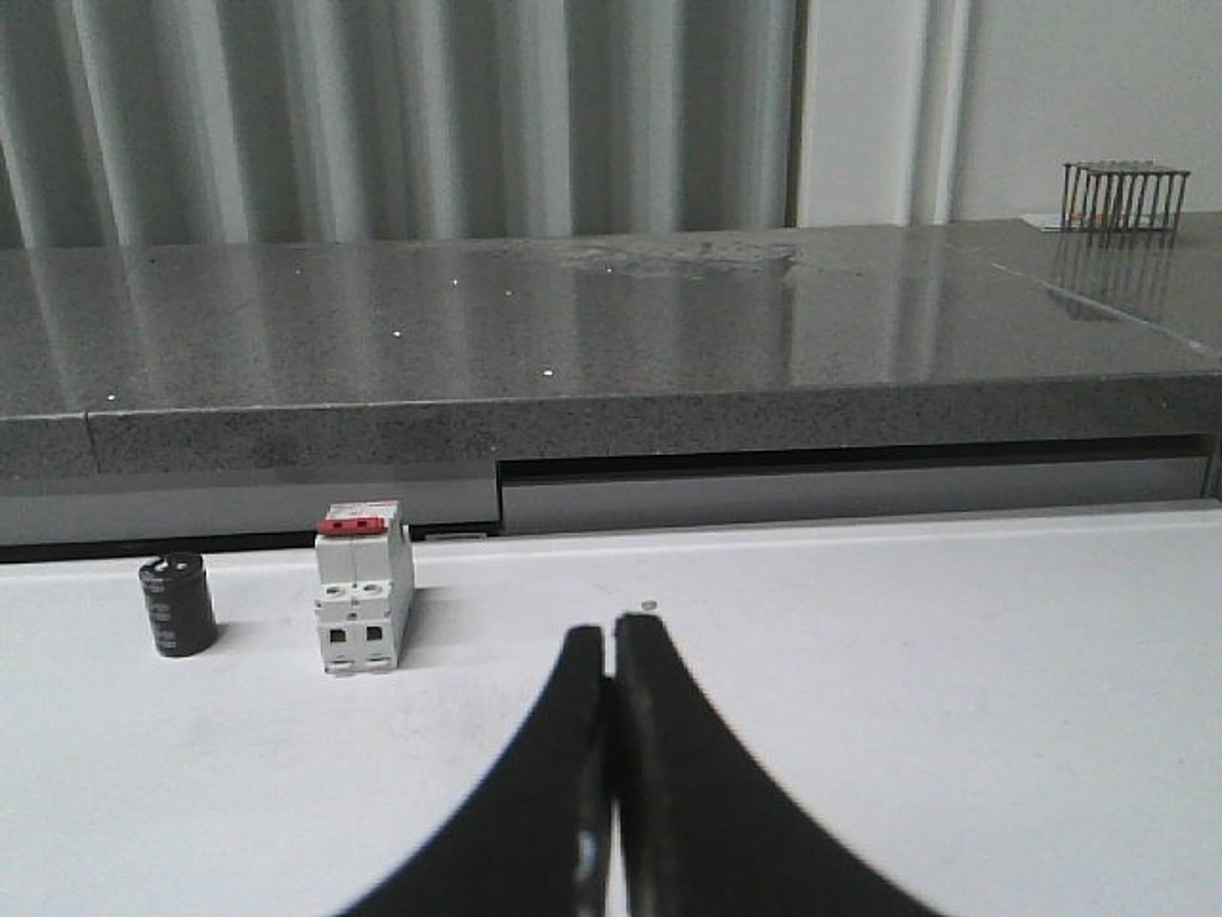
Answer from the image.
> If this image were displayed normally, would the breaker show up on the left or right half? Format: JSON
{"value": "left"}
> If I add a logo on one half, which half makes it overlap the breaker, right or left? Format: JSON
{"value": "left"}
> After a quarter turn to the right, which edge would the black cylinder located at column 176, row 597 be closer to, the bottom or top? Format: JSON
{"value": "top"}
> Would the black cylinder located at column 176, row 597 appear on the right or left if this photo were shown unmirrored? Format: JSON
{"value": "left"}
